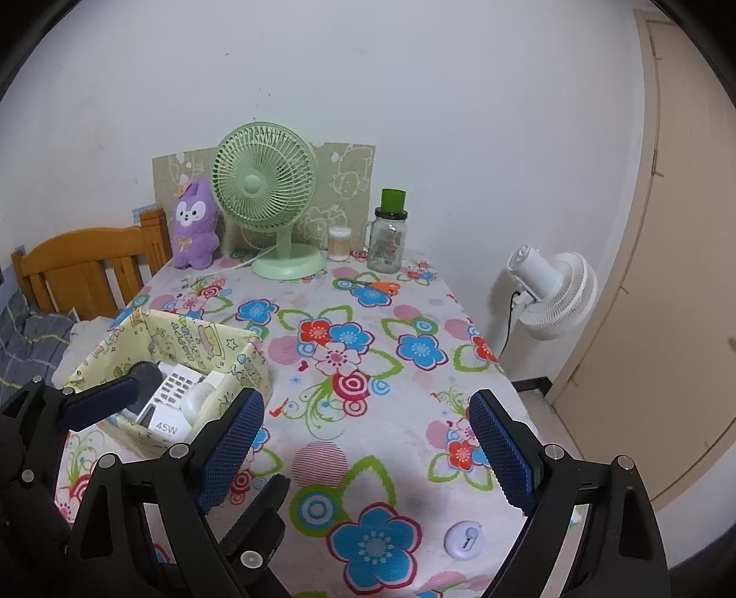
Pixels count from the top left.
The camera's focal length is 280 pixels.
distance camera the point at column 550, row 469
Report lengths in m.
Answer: 0.060 m.
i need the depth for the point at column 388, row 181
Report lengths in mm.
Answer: 652 mm.
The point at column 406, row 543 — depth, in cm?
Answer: 19.4 cm.
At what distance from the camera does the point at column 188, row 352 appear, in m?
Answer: 0.301 m.
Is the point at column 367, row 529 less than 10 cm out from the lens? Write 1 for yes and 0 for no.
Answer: 0
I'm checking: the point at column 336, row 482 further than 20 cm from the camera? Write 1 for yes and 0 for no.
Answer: 1
